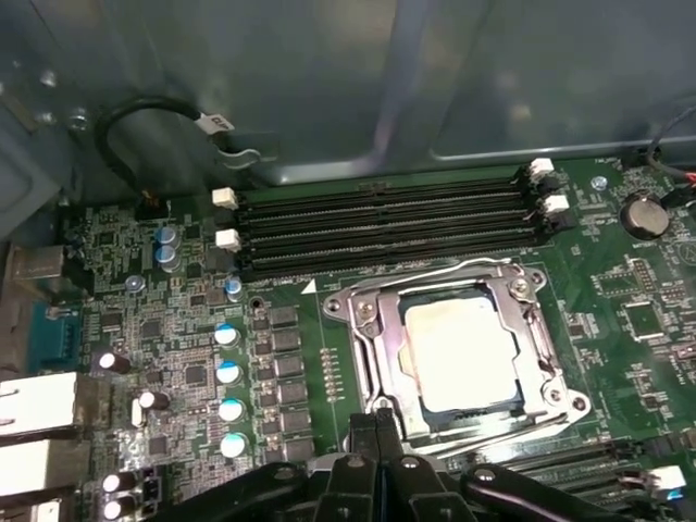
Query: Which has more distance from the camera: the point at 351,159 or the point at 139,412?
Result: the point at 351,159
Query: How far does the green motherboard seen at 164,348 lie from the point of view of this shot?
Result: 6.8 in
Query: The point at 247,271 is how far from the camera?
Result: 7.0 in
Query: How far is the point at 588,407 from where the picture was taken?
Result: 7.0 in
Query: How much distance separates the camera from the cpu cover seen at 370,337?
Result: 7.0 in
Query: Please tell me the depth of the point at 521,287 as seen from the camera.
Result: 7.5 in
